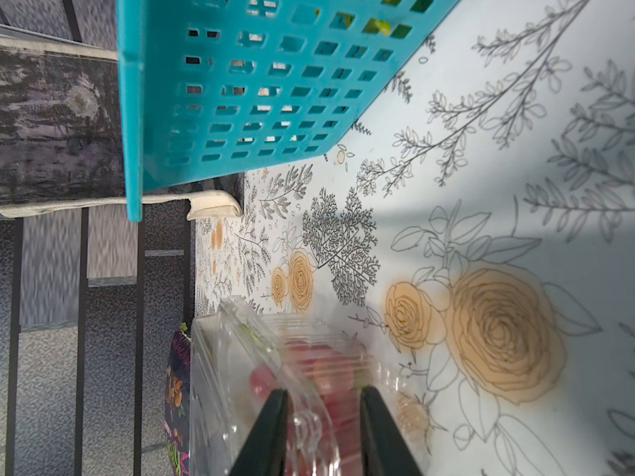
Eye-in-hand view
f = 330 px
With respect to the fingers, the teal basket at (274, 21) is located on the left.
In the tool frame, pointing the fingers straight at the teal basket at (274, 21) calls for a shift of 0.01 m left and 0.09 m up.
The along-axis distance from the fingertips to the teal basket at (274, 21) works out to 0.05 m.
